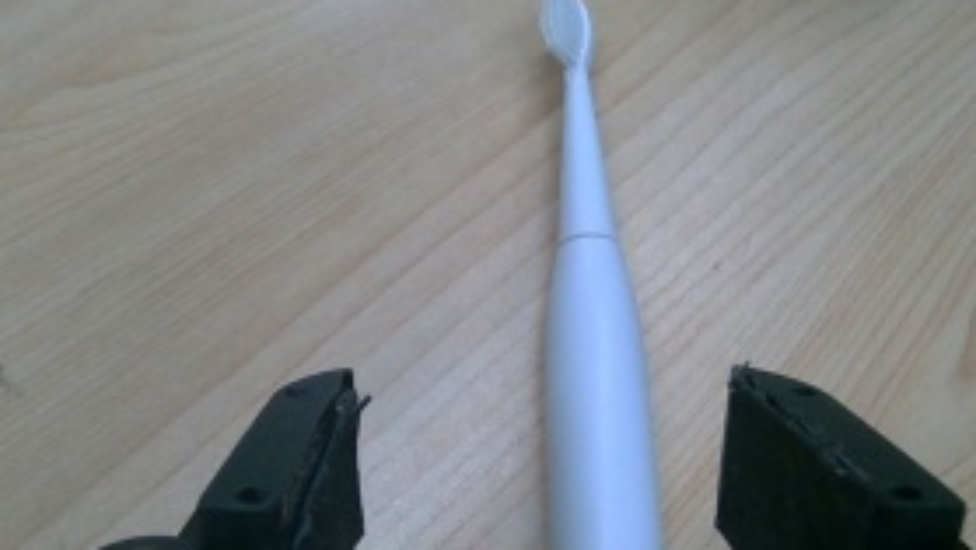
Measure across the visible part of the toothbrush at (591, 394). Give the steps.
Physical size: about 2.4 cm
Endpoints: (544, 398), (648, 390)
Apparent size = sqrt((648 - 544)^2 + (398 - 390)^2) = 104 px
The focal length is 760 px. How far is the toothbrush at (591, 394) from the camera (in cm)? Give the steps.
Depth = focal length * physical size / apparent size = 760 * 2.4 / 104 = 17.5 cm
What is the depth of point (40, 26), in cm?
22.9
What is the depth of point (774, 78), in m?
0.23
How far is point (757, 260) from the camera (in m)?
0.21
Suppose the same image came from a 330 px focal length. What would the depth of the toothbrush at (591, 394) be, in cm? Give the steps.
Depth = focal length * physical size / apparent size = 330 * 2.4 / 104 = 7.6 cm
